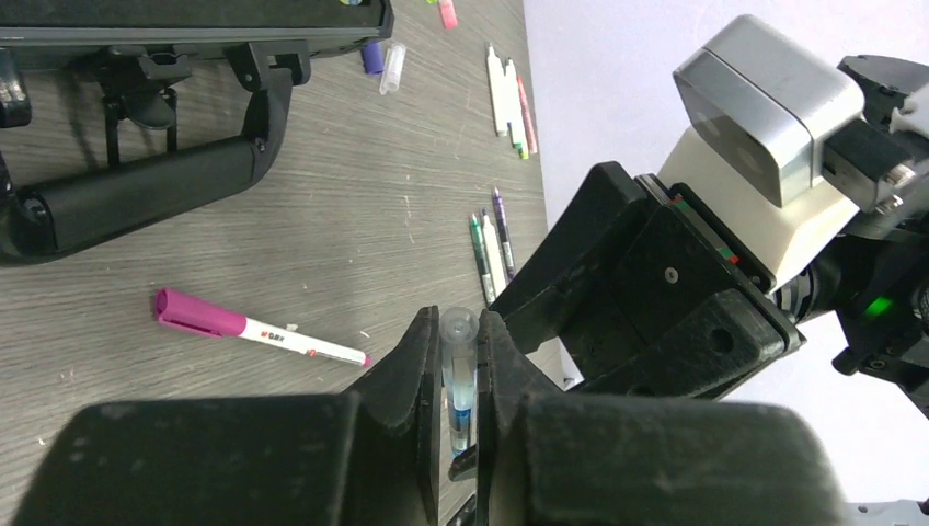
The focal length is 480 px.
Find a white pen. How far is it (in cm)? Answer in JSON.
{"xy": [494, 68], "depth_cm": 56.6}
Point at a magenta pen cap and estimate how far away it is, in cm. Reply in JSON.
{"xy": [185, 312], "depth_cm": 20.4}
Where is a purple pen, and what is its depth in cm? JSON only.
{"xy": [497, 197], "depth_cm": 54.0}
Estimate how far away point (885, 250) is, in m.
0.198
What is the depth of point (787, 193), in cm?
12.5
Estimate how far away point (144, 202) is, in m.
0.180
